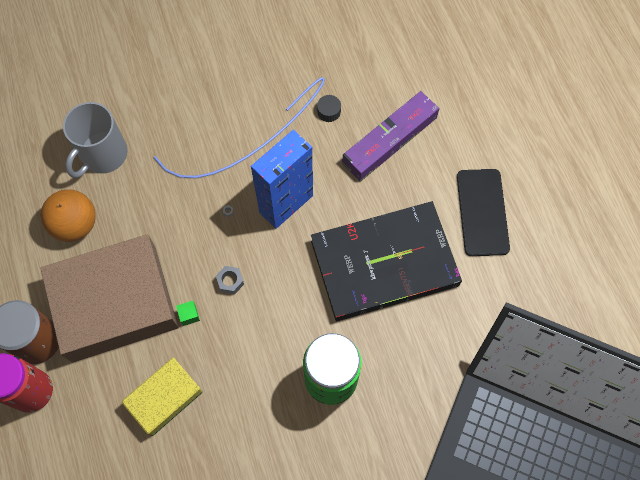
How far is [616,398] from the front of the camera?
1143 millimetres

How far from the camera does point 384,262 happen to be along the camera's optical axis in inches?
50.66

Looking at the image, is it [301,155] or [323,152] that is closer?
[301,155]

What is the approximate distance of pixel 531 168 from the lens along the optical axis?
4.512 ft

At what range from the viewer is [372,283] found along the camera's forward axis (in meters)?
1.275

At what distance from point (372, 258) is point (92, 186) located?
1.591ft

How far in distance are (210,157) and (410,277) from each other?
1.303 ft

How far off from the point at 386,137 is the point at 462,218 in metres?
0.184

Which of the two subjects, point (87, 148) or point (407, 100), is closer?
point (87, 148)

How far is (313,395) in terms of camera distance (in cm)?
121.4

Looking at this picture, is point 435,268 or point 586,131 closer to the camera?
point 435,268

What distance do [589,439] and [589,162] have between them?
463 millimetres

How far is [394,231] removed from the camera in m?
1.304

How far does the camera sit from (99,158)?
51.96 inches

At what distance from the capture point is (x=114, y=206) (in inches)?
53.21

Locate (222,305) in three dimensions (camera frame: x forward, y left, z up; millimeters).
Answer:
(1294, 155, -104)

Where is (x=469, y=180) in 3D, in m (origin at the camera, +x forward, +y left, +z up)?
(1.359, -0.249, 0.099)
